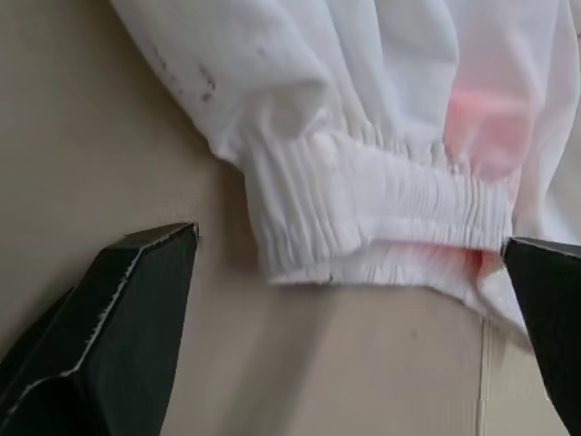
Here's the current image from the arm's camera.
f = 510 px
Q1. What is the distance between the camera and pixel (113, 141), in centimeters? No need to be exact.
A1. It's roughly 9 cm from the lens.

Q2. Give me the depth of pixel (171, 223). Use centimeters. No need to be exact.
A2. I'd estimate 10 cm.

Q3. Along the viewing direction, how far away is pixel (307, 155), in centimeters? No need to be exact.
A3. Around 10 cm.

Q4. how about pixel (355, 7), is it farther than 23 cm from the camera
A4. Nope

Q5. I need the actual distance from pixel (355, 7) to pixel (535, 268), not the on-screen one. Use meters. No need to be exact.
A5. Straight line: 0.06 m.

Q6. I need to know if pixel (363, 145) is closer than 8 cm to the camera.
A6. Nope

